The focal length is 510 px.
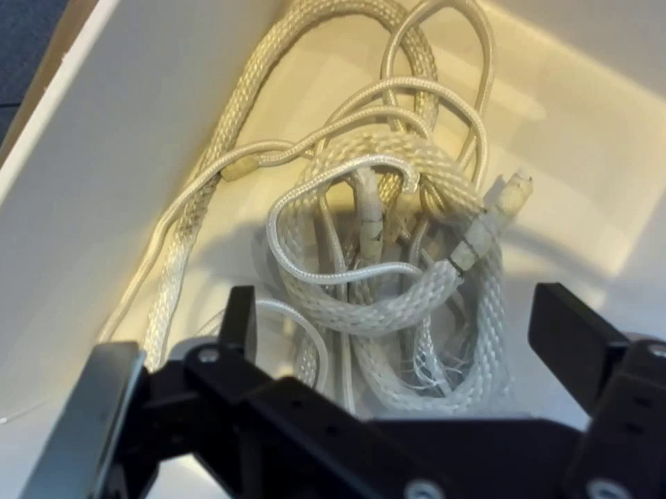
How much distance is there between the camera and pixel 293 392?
0.094 m

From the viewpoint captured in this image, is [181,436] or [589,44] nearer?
[181,436]

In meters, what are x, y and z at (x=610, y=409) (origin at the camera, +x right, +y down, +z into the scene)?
(0.047, 0.027, 0.090)

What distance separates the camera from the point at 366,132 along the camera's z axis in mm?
310

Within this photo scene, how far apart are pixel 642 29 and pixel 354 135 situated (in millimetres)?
169

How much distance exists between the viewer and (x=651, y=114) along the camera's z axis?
0.335 metres

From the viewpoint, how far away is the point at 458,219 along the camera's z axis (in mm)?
306

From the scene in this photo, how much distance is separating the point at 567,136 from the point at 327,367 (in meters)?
0.211

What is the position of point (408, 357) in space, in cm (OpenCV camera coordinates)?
(4.6, 6.7, 31.5)

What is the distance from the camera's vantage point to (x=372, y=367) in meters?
0.311

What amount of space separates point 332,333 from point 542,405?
0.456 ft

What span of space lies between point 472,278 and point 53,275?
226 mm

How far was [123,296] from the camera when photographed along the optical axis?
316 mm

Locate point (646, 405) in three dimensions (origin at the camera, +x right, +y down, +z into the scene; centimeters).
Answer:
(5.4, 2.7, 9.1)

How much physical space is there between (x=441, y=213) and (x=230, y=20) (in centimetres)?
16.2

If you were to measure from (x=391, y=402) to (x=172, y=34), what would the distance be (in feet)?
0.763

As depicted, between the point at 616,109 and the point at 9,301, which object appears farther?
the point at 616,109

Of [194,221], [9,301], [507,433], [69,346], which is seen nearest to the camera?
[507,433]

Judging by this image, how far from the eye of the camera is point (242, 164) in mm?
319

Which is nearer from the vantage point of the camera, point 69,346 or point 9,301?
point 9,301

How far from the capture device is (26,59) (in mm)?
1034

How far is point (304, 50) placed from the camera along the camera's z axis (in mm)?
327

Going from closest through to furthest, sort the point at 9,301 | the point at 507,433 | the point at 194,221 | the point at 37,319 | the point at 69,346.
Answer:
the point at 507,433 < the point at 9,301 < the point at 37,319 < the point at 69,346 < the point at 194,221
